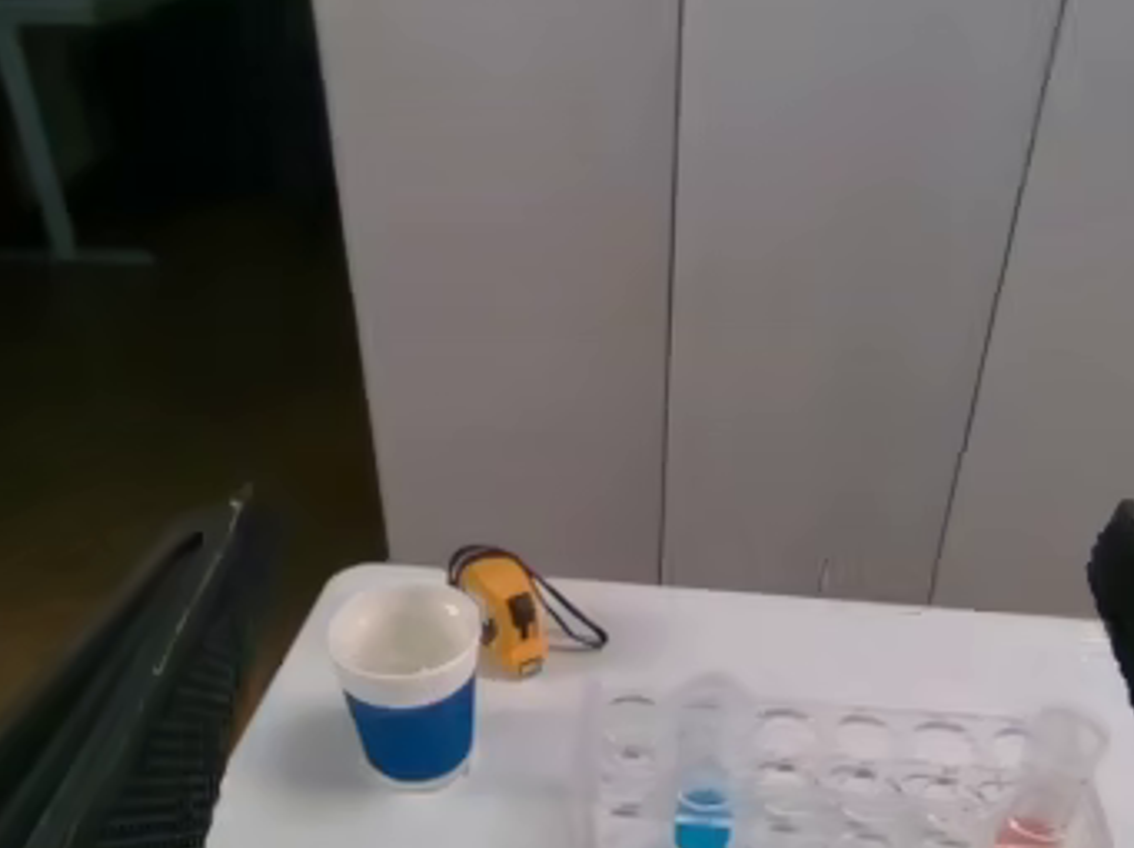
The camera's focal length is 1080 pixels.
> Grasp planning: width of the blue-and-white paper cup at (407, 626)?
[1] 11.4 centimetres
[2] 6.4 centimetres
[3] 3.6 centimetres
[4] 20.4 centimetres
2
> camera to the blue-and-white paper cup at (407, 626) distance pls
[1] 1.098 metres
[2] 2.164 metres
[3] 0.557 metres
3
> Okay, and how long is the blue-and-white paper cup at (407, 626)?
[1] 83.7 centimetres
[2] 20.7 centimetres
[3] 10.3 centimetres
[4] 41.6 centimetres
3
